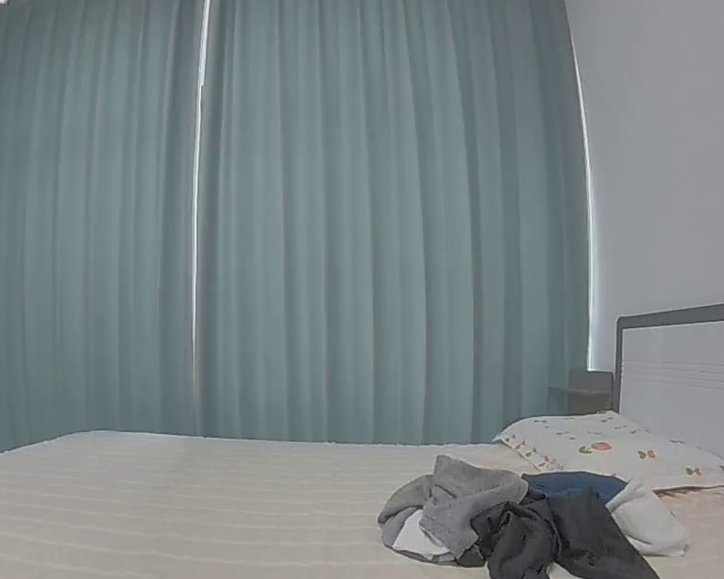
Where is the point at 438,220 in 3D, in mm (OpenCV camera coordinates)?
(318, -292, 2059)

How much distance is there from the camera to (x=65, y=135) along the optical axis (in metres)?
2.164

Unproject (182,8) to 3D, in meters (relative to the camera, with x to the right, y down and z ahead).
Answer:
(-0.846, -1.442, 2.225)

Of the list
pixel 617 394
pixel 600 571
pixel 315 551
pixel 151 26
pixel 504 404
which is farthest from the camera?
pixel 151 26

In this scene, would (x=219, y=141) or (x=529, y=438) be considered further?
(x=219, y=141)

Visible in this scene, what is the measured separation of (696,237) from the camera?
1.259m

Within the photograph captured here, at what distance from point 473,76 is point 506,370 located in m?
1.295

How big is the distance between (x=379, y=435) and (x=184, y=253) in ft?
3.804

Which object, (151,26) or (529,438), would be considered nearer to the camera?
(529,438)

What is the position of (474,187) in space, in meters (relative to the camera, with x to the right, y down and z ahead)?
(0.477, -0.437, 2.077)

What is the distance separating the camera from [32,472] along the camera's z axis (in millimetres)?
989

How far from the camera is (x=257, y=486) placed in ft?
3.411

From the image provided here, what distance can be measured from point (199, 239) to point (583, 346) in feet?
5.606

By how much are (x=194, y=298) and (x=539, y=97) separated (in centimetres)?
176.3

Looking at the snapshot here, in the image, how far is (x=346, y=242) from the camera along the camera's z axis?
6.747ft

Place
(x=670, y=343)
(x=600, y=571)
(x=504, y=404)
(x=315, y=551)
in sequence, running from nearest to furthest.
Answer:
(x=600, y=571), (x=315, y=551), (x=670, y=343), (x=504, y=404)

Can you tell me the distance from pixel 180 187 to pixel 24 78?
48.48 inches

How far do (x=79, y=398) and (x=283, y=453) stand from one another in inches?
47.67

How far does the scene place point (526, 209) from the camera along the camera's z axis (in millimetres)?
2068

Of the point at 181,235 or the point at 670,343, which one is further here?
the point at 181,235

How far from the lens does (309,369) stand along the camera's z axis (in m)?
1.998

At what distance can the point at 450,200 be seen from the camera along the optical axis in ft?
6.787

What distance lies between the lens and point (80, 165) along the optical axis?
2.141 metres
